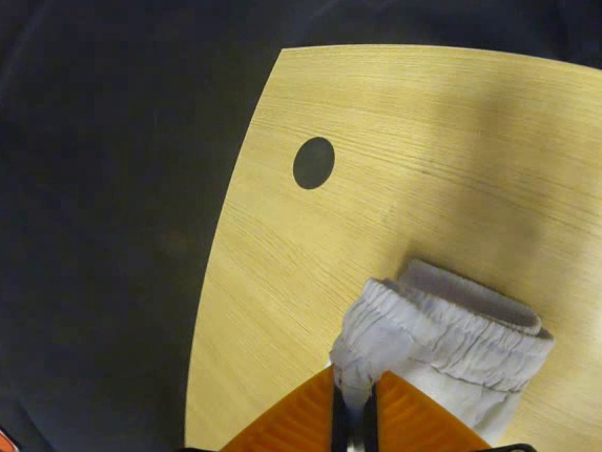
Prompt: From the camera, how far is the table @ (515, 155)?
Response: 0.181 m

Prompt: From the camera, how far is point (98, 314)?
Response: 0.309 m

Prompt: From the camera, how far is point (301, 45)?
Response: 0.355 m

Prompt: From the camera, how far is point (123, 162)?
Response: 0.281 m

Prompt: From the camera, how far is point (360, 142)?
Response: 0.273 m

